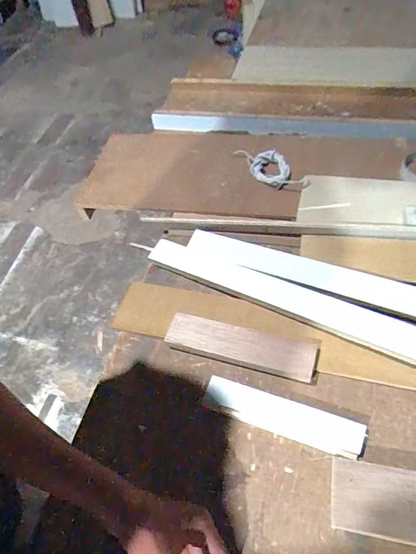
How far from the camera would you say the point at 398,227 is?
24.73 inches

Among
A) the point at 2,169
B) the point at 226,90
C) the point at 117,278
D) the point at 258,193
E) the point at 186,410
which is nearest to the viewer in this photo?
the point at 186,410

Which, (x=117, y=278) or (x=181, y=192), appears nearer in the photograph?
(x=181, y=192)

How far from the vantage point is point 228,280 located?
0.648 metres

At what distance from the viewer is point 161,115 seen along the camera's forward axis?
0.908m

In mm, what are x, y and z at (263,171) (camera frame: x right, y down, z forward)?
(104, -197, 767)

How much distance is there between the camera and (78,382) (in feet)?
4.710

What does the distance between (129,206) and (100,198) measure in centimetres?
6.8

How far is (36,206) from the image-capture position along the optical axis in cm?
197.4

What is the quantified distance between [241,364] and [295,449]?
0.426 feet

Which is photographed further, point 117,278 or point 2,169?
point 2,169

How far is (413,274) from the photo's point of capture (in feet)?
1.992

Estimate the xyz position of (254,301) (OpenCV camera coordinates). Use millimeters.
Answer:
(71, 38, 624)

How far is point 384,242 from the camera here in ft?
2.070

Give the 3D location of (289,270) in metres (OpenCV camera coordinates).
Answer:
(0.126, -0.010, 0.636)

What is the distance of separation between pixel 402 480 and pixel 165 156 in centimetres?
70.3

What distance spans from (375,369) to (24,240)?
170.1 centimetres

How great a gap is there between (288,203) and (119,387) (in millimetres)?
412

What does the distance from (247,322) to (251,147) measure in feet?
1.311

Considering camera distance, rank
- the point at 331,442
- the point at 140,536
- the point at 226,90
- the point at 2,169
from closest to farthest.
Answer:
the point at 140,536
the point at 331,442
the point at 226,90
the point at 2,169

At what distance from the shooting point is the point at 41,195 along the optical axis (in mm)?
2003

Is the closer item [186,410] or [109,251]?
[186,410]

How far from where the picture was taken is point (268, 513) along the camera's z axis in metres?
0.468
